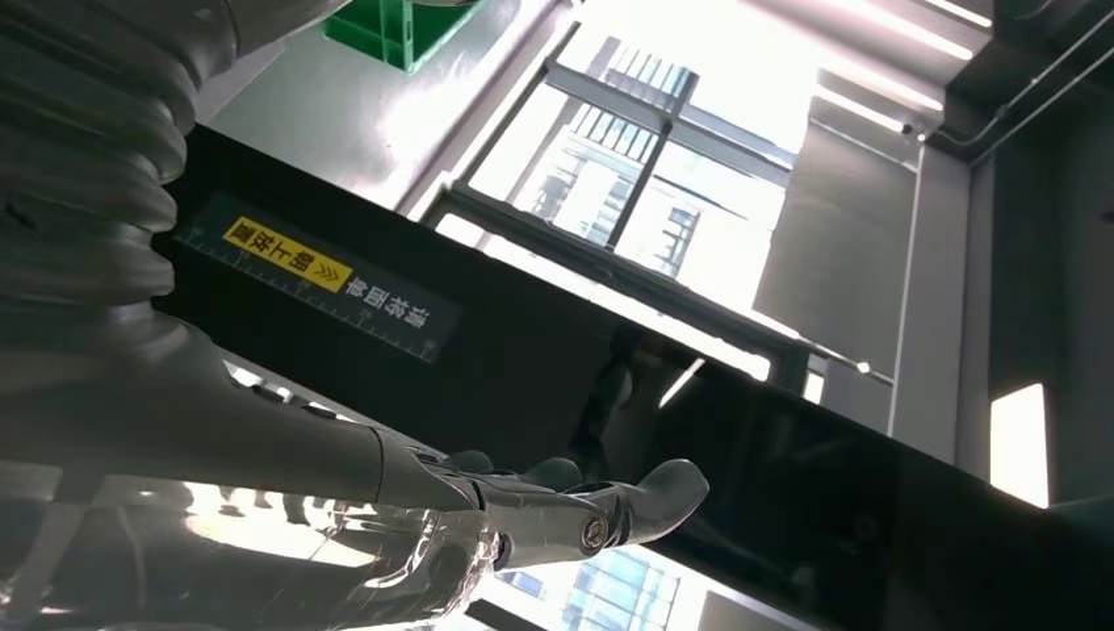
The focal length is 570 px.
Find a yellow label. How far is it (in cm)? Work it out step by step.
Pixel: (252, 237)
Endpoints: (232, 227), (344, 281)
Size in pixels = √((344 - 232)² + (281 - 227)²) = 124 px
True size ≈ 8.6 cm
Distance = focal length · true size / size in pixels = 570 · 8.6 / 124 = 39.5 cm
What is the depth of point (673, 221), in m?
3.284
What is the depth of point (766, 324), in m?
3.052
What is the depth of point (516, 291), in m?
0.398
